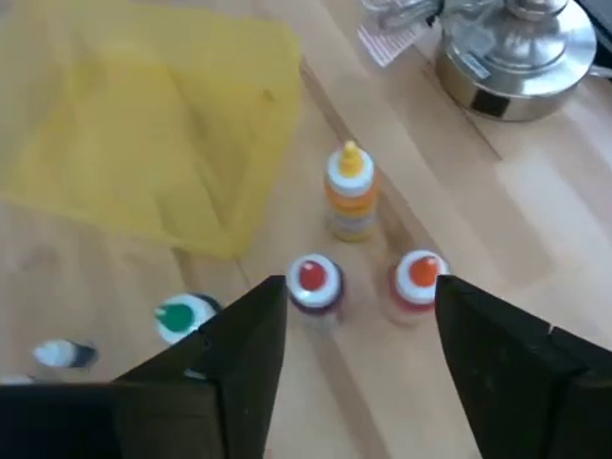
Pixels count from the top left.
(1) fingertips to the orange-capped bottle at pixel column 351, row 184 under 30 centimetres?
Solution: yes
